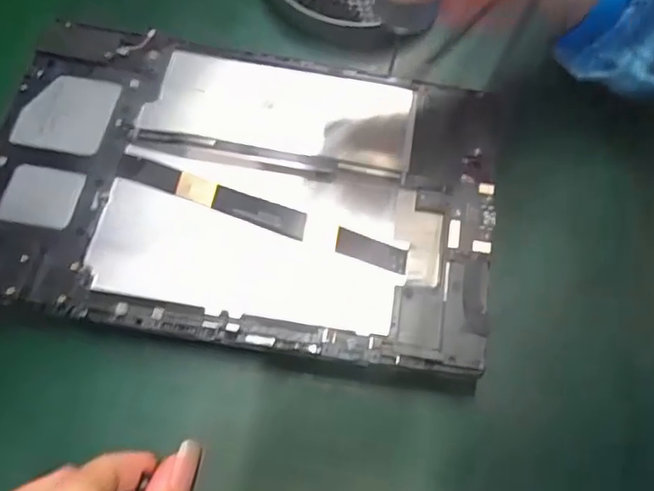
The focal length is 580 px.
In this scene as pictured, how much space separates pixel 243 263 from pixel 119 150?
0.085m

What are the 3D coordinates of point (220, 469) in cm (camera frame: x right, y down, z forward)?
(-4.5, 9.6, 26.8)

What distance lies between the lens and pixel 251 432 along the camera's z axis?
10.76 inches

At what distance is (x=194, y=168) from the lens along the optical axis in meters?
0.291

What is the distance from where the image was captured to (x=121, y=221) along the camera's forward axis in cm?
28.0

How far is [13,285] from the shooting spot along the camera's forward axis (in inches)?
10.46

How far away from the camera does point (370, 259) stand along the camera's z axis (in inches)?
10.79

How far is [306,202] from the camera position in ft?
0.919

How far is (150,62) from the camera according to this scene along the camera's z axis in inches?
12.06

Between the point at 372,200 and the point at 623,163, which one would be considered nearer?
the point at 372,200

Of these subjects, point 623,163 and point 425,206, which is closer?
point 425,206

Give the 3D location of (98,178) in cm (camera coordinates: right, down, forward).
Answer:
(-10.7, -3.3, 28.6)

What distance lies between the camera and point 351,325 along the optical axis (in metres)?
0.264

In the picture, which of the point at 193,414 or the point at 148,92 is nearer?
the point at 193,414

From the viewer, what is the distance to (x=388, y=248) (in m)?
0.274

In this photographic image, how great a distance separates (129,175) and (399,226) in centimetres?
13.2

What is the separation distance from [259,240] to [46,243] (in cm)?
9.3

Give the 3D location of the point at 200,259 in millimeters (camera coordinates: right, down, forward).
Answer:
(-57, 6, 274)

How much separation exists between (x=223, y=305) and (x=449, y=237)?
0.356ft

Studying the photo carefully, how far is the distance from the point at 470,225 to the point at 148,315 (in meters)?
0.152

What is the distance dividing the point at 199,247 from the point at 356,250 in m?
0.072
